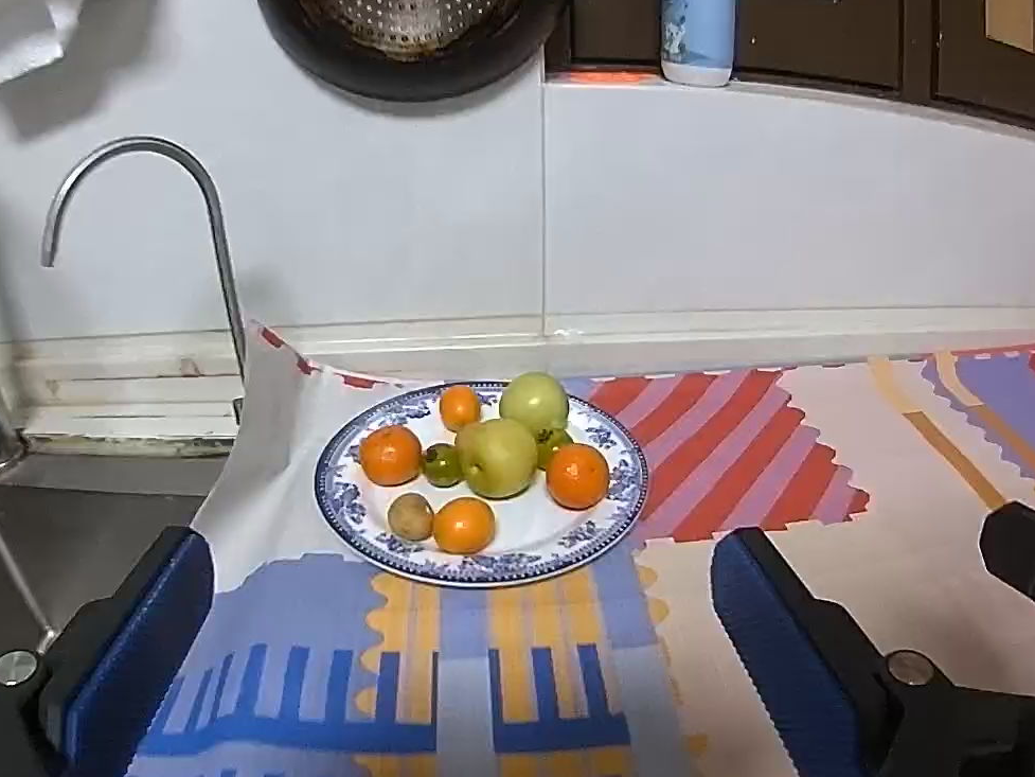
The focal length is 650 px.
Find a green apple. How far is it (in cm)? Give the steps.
Pixel: (501, 457)
Opposite edges: (489, 420), (508, 496)
Apparent size = √((508 - 489)² + (496 - 420)²) = 78 px
Real size ≈ 4.9 cm
Depth = focal length · real size / apparent size = 650 · 4.9 / 78 = 40.8 cm
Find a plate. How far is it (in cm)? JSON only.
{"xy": [542, 539], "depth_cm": 37.3}
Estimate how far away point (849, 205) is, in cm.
48.1
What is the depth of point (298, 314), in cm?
52.7
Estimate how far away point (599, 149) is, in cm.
46.8
